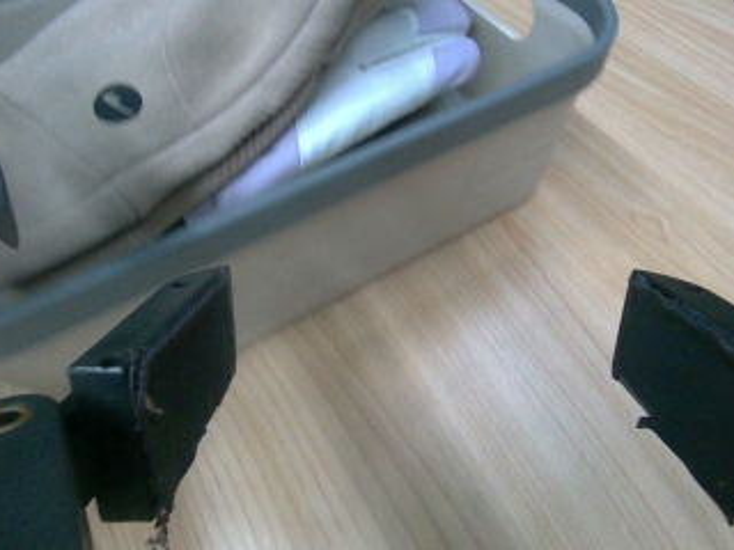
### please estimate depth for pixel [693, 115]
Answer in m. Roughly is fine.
0.28 m.

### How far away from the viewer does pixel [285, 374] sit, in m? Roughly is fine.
0.21 m.

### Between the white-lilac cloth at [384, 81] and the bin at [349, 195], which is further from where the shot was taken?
The white-lilac cloth.

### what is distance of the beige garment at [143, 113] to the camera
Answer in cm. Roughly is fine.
16 cm.

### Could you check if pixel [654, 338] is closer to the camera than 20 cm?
Yes.

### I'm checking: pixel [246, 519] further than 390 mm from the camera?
No.

